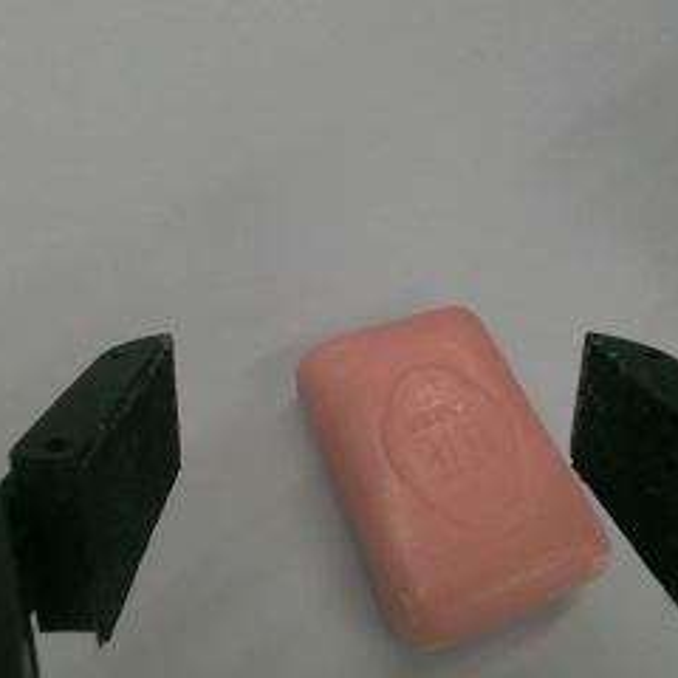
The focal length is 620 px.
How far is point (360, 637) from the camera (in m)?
0.148
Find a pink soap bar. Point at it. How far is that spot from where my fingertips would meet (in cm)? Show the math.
Where the fingertips would meet: at (363, 380), depth ~ 11.4 cm
Pink soap bar: at (453, 473), depth ~ 13.9 cm
Forward = object depth - fingertip depth = 13.9 - 11.4 = 2.5 cm
Right of the fingertips ~ 2.3 cm
Down from the fingertips ~ 2.3 cm
Straight-line distance = sqrt(forward**2 + right**2 + down**2) = sqrt(2.5**2 + 2.3**2 + 2.3**2) = 4.1 cm
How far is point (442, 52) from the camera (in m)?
0.266
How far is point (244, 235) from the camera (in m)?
0.209
